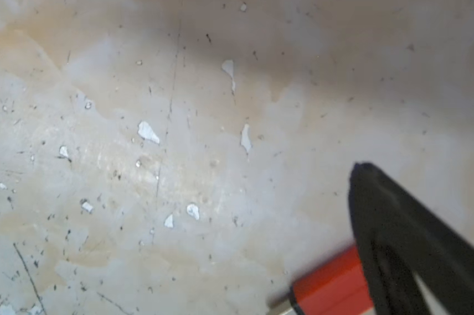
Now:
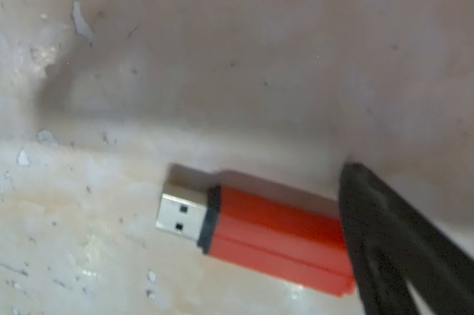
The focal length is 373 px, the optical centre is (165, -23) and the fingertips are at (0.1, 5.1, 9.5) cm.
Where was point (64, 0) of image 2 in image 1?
[239, 121]
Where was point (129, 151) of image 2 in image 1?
[250, 235]
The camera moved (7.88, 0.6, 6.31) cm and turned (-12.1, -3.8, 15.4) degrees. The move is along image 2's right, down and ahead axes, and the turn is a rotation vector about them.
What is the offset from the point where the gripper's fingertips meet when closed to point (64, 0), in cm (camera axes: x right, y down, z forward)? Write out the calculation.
In image 1: (239, 121)
Lens distortion: small
Without the rotation = (239, 121) rotated by (12.1, 3.8, -15.4) degrees = (285, 12)
Parallax in x = 285 - 64 = 221 px
Pixels from centre = 285 - 165 = 120 px
Depth = (focal length × move right - pixels from centre × move ahead) / parallax = (373 × 7.88 - 120 × 6.31) / 221 = (2939.24 - 757.2) / 221 = 2182.04 / 221 = 9.9 cm
Right of the camera = (x - centre x) × depth / focal length = (64 - 165) × 9.9 / 373 = -2.7 cm
Down from the camera = (y - centre y) × depth / focal length = (0 - (-23)) × 9.9 / 373 = 0.6 cm
From the fingertips = (right, down, depth) - fingertips = (-2.7, 0.6, 9.9) - (0.1, 5.1, 9.5) = (-2.8, -4.5, 0.4) cm
Between the fingers? no
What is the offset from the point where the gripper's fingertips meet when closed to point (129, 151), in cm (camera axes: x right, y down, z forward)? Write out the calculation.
In image 1: (250, 235)
Lens distortion: small
Without the rotation = (250, 235) rotated by (12.1, 3.8, -15.4) degrees = (316, 106)
Parallax in x = 316 - 129 = 187 px
Pixels from centre = 316 - 165 = 151 px
Depth = (focal length × move right - pixels from centre × move ahead) / parallax = (373 × 7.88 - 151 × 6.31) / 187 = (2939.24 - 952.81) / 187 = 1986.43 / 187 = 10.6 cm
Right of the camera ≈ -1.0 cm
Down from the camera ≈ 4.6 cm
From the fingertips = (right, down, depth) - fingertips = (-1.0, 4.6, 10.6) - (0.1, 5.1, 9.5) = (-1.1, -0.5, 1.1) cm
Between the fingers? maybe
